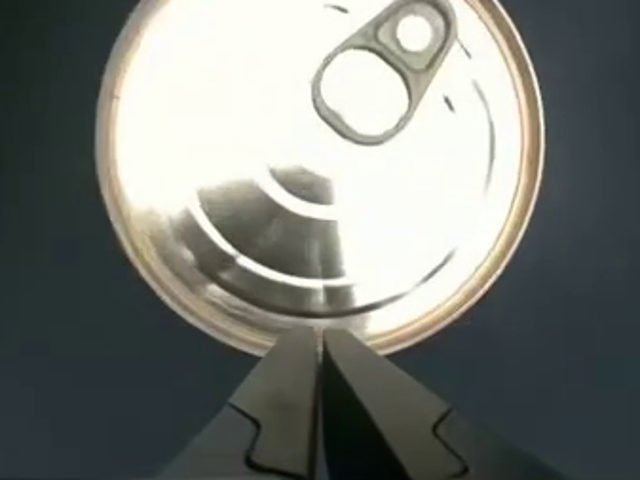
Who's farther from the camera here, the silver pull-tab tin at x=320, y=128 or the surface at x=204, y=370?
the surface at x=204, y=370
